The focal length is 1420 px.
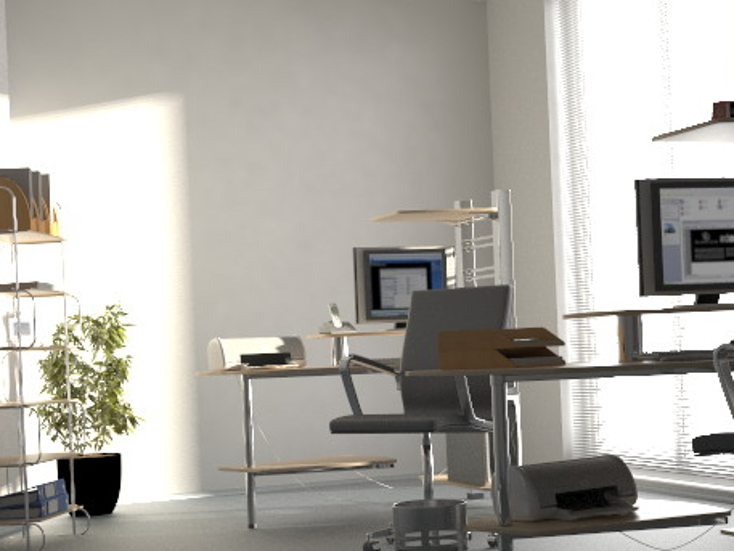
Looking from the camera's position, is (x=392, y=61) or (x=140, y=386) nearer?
(x=140, y=386)

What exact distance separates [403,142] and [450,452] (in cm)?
253

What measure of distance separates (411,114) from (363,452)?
2106 millimetres

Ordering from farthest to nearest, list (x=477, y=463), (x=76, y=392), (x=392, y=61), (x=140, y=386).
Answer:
(x=392, y=61), (x=140, y=386), (x=76, y=392), (x=477, y=463)

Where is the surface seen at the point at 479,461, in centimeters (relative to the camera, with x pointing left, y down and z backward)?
(-53, 88, -669)

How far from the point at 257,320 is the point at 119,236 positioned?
92 cm

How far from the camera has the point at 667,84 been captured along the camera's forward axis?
7269 mm

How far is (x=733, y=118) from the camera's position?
434cm

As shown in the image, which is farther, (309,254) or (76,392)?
(309,254)

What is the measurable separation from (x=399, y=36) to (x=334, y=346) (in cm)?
274

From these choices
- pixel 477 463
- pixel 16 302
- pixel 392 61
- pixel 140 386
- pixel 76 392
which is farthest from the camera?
pixel 392 61

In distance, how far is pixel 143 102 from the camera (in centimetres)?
836

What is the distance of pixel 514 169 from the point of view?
8787mm

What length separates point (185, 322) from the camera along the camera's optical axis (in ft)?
27.4

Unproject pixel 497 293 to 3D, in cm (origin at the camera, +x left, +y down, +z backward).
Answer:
(-53, 7, -583)

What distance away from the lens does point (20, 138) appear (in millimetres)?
8125

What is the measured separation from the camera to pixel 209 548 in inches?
237

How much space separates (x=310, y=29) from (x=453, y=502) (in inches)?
205

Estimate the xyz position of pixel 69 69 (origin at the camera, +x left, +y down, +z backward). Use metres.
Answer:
(1.64, -1.14, -8.24)

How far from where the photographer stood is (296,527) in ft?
21.6

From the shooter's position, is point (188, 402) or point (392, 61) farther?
point (392, 61)

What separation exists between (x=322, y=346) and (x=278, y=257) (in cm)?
59

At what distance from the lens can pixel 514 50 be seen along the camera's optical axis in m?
8.76
